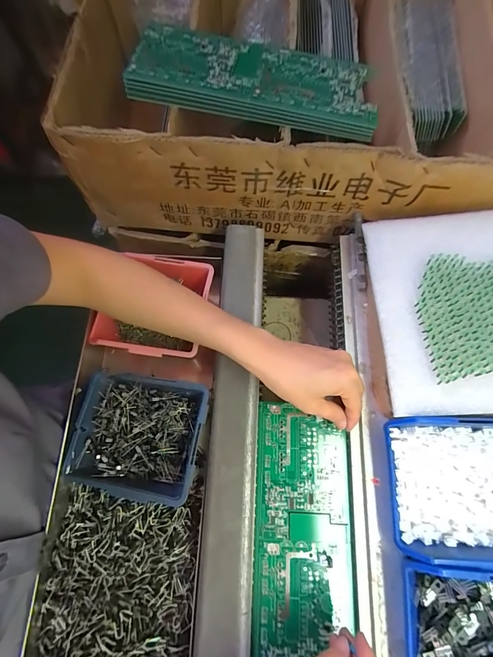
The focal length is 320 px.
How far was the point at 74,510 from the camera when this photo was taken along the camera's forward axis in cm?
33.6

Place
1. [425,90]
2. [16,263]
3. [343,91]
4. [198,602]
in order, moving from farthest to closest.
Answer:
[425,90] > [343,91] > [198,602] > [16,263]

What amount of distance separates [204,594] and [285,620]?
0.259 ft

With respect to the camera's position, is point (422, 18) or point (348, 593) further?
point (422, 18)

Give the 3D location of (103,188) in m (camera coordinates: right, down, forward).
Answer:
(-0.178, -0.173, 0.402)

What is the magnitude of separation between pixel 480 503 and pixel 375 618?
141 mm

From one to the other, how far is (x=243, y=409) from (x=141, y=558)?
189 millimetres

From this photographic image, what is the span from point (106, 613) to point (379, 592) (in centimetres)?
26.0

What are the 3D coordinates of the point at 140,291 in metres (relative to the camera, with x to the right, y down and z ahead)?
(-0.098, -0.033, 0.296)

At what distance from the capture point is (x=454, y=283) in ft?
1.096

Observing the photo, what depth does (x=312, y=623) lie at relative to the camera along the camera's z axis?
28.8cm

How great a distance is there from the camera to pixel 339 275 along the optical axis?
1.338 ft

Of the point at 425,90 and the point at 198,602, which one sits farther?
the point at 425,90

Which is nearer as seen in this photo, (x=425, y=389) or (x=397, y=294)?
(x=425, y=389)

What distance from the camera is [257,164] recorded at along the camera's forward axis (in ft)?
1.162

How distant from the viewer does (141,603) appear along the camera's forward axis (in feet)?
1.007

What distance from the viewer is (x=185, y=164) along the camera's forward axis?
1.171 feet

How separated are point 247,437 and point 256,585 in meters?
0.135

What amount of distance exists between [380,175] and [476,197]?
11.5 centimetres

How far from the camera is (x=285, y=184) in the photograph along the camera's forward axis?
0.378 m

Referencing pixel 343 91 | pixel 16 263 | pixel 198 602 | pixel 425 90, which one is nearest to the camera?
pixel 16 263

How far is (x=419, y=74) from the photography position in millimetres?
441

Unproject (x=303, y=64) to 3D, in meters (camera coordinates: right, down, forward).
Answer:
(0.059, -0.276, 0.349)
